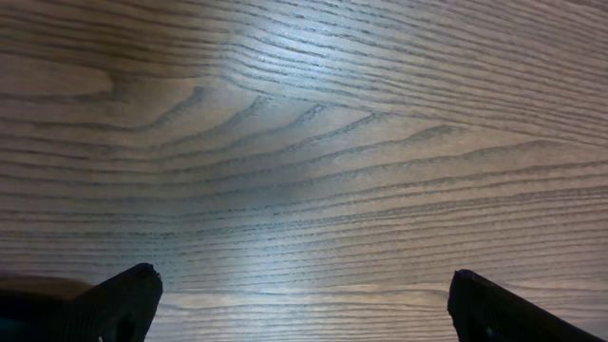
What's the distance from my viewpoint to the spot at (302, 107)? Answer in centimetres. 16.4 cm.
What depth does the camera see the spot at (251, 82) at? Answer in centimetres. 15.3 cm.
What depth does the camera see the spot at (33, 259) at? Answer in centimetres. 15.7 cm.
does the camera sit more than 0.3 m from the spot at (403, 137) No.
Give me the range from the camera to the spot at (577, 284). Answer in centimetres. 28.3 cm.
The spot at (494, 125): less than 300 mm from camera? Yes.
